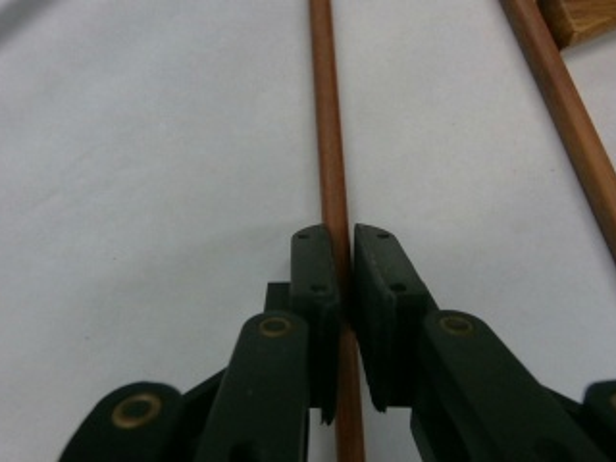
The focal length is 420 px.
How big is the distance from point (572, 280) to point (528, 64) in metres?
0.061

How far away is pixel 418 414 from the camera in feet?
0.244

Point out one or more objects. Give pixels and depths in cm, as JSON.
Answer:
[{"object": "white table", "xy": [93, 193], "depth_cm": 10.9}]

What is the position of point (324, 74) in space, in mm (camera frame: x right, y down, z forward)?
(4, -42, 112)

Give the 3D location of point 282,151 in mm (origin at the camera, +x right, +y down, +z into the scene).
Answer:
(-7, -21, 112)

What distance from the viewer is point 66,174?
0.109 metres

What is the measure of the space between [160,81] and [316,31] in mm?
44

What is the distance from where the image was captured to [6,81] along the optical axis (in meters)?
0.110

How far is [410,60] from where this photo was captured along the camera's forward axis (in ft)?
0.374

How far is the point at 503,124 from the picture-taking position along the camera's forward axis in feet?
0.375

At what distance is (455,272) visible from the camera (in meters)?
0.112

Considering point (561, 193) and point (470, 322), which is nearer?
point (470, 322)

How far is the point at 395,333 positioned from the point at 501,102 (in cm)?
7.7

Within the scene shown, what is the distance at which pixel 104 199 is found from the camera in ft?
0.359

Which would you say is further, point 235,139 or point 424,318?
point 235,139

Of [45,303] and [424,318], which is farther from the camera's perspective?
[45,303]

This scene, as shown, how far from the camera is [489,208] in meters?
0.113

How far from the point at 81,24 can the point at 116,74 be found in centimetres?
1.7
